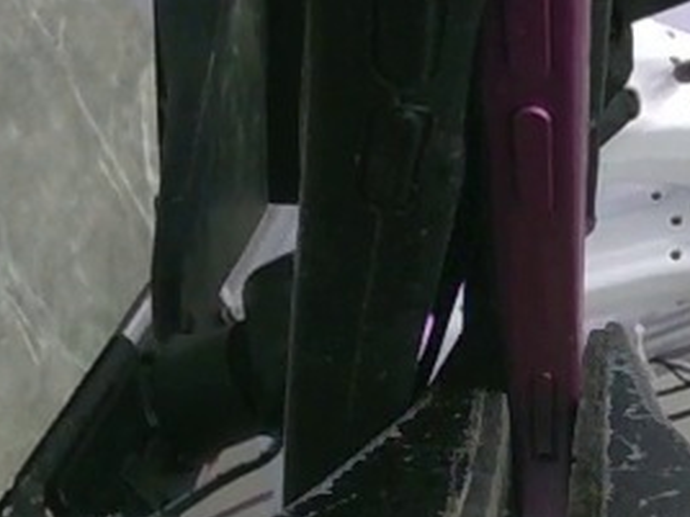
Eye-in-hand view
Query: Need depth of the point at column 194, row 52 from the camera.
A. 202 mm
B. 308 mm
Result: A
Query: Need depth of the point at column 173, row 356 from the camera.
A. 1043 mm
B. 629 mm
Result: B
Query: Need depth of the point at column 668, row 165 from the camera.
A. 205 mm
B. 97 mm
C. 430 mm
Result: C
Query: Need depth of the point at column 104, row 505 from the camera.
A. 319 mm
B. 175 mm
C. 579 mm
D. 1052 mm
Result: C
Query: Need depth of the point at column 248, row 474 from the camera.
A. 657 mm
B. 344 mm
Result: A
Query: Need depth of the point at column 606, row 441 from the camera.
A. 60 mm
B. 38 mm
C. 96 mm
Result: C
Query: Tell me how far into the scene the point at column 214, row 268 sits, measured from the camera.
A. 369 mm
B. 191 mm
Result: B
